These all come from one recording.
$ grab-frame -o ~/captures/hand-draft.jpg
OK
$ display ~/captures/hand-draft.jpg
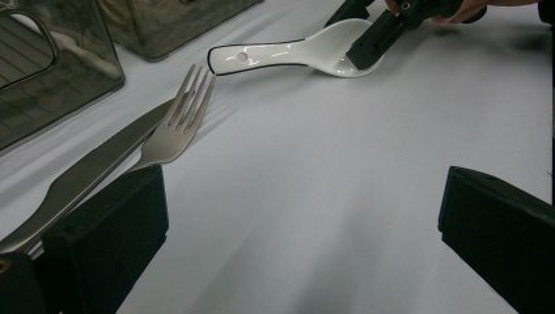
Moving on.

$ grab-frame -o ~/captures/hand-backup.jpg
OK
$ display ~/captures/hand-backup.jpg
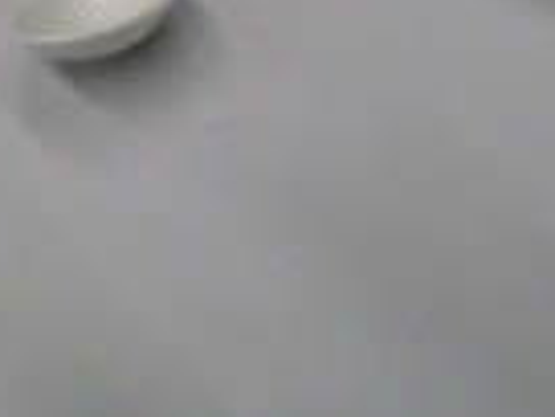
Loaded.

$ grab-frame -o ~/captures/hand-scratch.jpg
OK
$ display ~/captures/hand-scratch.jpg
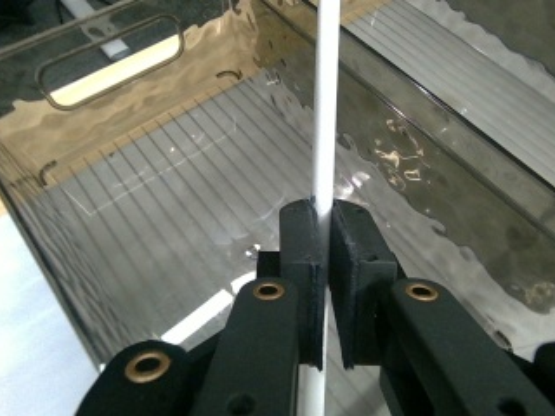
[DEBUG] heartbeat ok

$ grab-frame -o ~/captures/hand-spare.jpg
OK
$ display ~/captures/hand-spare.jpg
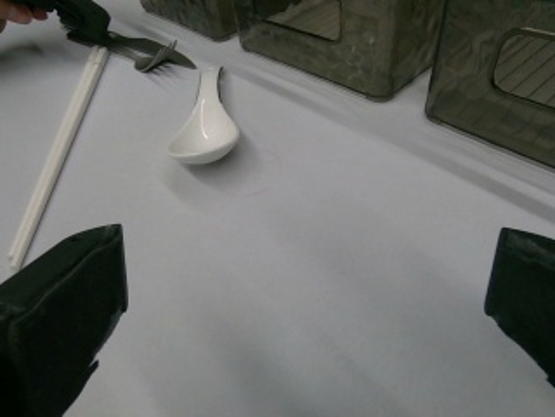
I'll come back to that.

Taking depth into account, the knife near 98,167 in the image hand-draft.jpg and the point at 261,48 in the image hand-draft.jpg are 13 centimetres apart.
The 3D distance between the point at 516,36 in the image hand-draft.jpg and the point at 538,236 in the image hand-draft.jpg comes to 33 centimetres.
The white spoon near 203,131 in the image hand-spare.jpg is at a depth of 24 centimetres.
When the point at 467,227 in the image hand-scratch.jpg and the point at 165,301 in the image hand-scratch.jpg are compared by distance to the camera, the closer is the point at 467,227 in the image hand-scratch.jpg.
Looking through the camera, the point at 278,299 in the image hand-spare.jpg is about 16 centimetres away.
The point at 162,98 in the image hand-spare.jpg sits 29 centimetres from the camera.
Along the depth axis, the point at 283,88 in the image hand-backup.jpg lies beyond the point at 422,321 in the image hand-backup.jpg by 4 centimetres.
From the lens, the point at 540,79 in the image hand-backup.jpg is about 20 centimetres away.
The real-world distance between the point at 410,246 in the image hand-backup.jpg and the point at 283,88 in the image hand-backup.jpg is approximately 5 centimetres.
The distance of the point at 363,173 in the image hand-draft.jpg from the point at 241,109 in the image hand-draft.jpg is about 9 centimetres.
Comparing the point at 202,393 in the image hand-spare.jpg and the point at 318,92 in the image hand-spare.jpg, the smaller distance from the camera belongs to the point at 202,393 in the image hand-spare.jpg.
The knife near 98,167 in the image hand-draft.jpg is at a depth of 15 centimetres.
